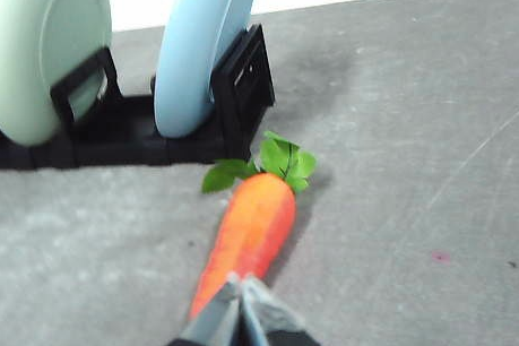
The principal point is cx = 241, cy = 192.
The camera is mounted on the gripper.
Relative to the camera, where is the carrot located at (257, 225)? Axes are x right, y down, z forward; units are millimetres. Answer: (9, 19, 302)
